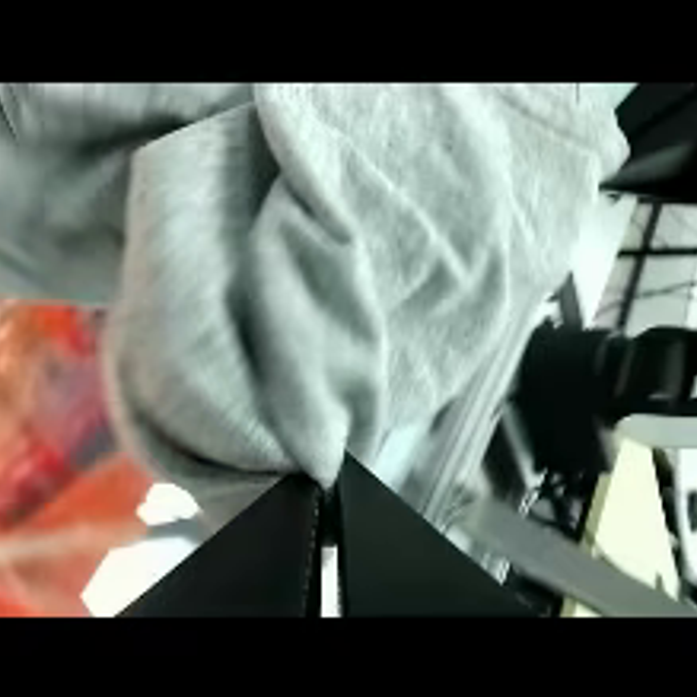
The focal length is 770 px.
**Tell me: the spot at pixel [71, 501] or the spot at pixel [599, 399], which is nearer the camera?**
the spot at pixel [71, 501]

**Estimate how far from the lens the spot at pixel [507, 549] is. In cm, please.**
Maybe 56.2 centimeters.

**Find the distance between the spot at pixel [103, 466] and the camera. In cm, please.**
It's 33.4 centimeters away.

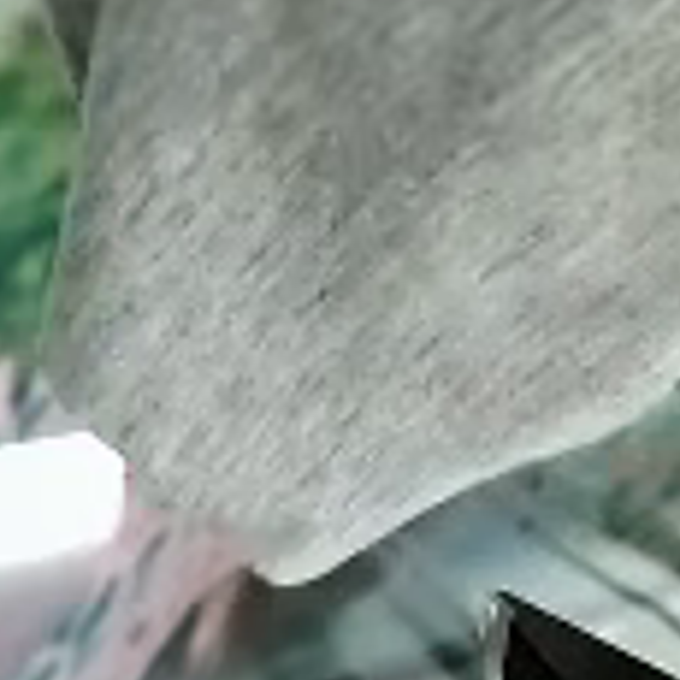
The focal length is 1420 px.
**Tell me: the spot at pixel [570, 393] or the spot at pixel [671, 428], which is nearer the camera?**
the spot at pixel [570, 393]

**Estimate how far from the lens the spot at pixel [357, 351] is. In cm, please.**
Maybe 15.9 centimeters.

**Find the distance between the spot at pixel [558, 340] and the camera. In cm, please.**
It's 16.1 centimeters away.

